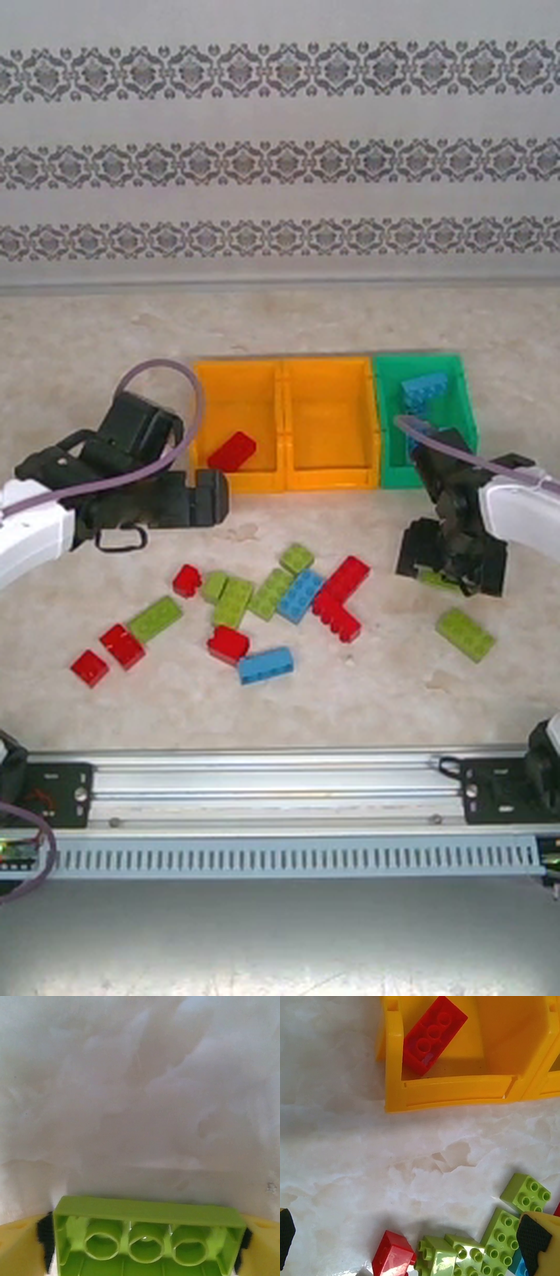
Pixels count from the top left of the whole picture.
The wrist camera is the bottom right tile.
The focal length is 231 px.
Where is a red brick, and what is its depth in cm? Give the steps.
Location: (434, 1034)
Endpoints: (415, 1024), (446, 1047)
Size in pixels = √((446 − 415)² + (1047 − 1024)²) = 39 px
Actual size ≈ 3.3 cm
Distance from the camera = focal length × actual size / size in pixels = 231 × 3.3 / 39 = 19.5 cm
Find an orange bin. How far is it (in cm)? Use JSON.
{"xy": [447, 1094], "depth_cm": 18.2}
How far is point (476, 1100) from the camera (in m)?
0.192
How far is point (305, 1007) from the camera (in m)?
0.197
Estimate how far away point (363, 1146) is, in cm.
20.2
